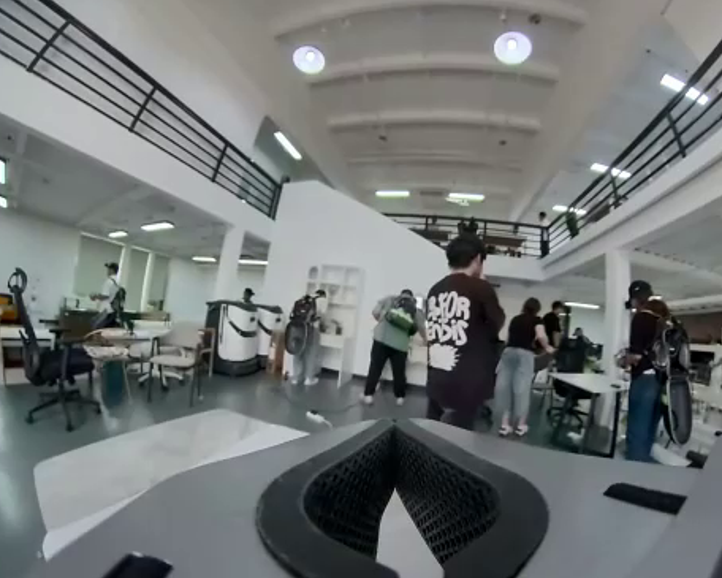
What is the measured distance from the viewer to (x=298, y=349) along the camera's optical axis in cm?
308.3

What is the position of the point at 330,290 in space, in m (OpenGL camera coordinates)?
(-0.504, -0.024, -3.900)

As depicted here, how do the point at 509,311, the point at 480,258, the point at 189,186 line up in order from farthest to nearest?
the point at 509,311, the point at 189,186, the point at 480,258

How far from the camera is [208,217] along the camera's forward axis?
3.616 m

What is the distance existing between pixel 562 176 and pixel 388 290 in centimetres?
573.7

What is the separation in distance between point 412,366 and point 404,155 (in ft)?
18.282

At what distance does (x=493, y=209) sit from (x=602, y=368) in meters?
6.627

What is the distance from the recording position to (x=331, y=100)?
15.849 feet

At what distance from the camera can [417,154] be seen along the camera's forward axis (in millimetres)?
5960

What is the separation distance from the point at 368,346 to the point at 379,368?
2.880 ft

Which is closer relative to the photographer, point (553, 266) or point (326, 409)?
point (326, 409)

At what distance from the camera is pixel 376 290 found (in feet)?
12.399

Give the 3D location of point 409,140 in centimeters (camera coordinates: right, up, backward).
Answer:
(117.3, 387.1, -558.3)

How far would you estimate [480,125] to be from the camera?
15.134ft

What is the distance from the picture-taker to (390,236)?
3.906 m

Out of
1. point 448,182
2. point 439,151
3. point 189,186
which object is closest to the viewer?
point 189,186

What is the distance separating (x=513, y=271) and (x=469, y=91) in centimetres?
399.4

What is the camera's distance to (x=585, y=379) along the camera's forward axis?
157.0 cm

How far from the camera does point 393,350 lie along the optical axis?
281.6 centimetres

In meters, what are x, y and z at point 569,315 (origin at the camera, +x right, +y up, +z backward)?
(5.488, -0.664, -4.965)

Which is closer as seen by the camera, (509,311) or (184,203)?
(184,203)

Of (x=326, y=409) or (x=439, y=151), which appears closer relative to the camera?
(x=326, y=409)

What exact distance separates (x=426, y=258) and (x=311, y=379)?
255.7 centimetres
